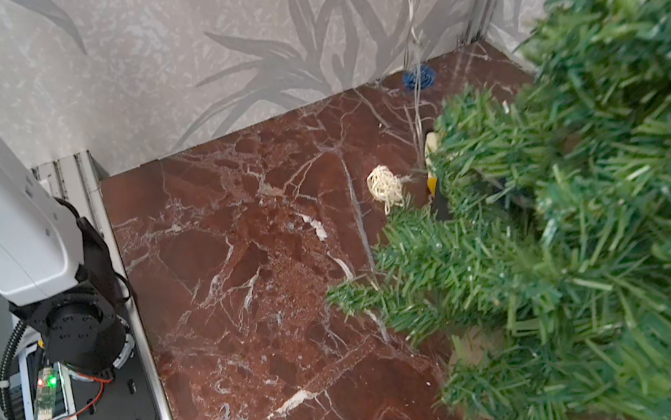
Question: Next: the surface at x=216, y=398 or the surface at x=472, y=2, which is closer to the camera?
Answer: The closer one is the surface at x=216, y=398.

Question: Checking: how far is the surface at x=282, y=213 from my camera right now? Use mm.
Answer: About 545 mm from the camera.

Question: Am I right that the surface at x=207, y=231 is closer to the camera than the surface at x=266, y=91, or not?
Answer: yes

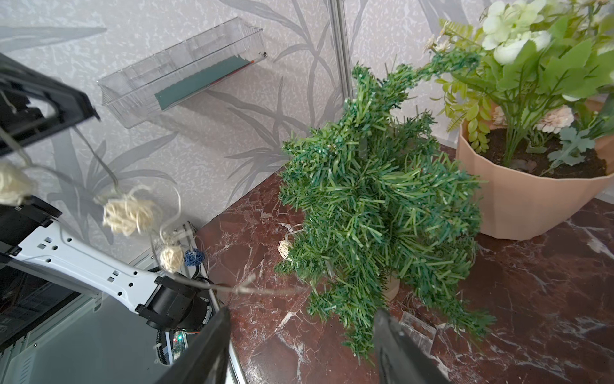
Question: Next: the surface at x=301, y=264 or the surface at x=211, y=292, which is closer to the camera?
Answer: The closer one is the surface at x=301, y=264.

Question: Checking: how far is the surface at x=99, y=130 from my camera right now? Use mm.
Answer: About 499 mm from the camera.

Question: Am I right that the surface at x=373, y=16 is closer to the camera than the surface at x=254, y=179, or not?
Answer: yes

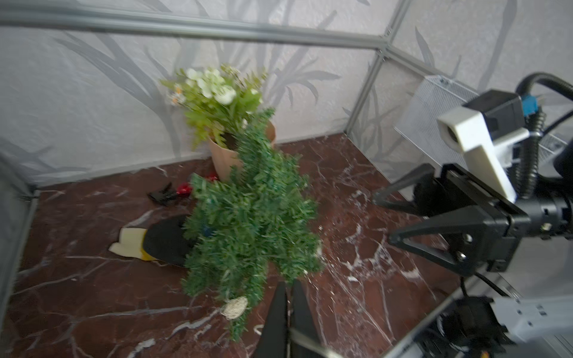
Question: Next: the surface at x=410, y=343 or the surface at x=467, y=81, which is closer to the camera?
Answer: The closer one is the surface at x=410, y=343.

Question: Checking: how far is the surface at x=120, y=15 from my camera right now? Use mm.
Answer: About 428 mm from the camera.

Question: Am I right that the surface at x=49, y=328 is closer to the camera than the surface at x=249, y=128, or not?
Answer: no

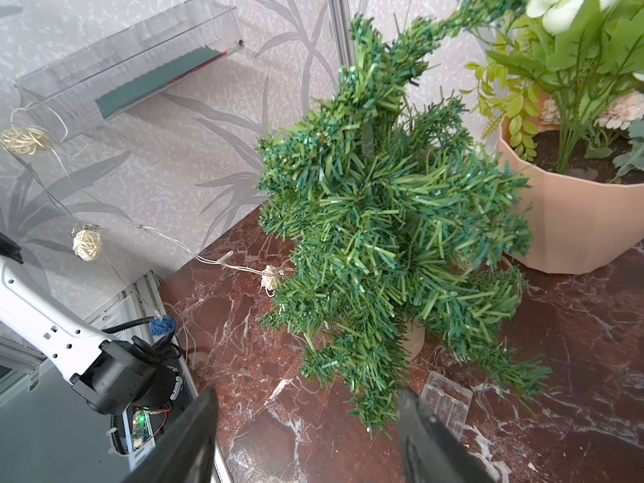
Question: Next: the surface at x=354, y=418 or the surface at x=183, y=168, which is closer to the camera?
Answer: The closer one is the surface at x=354, y=418.

Question: Checking: how far is the surface at x=315, y=65 from my camera right now? Use mm.
Answer: About 718 mm from the camera.

Question: Am I right that the surface at x=581, y=373 is closer to the camera than the surface at x=62, y=399, or not?
Answer: yes

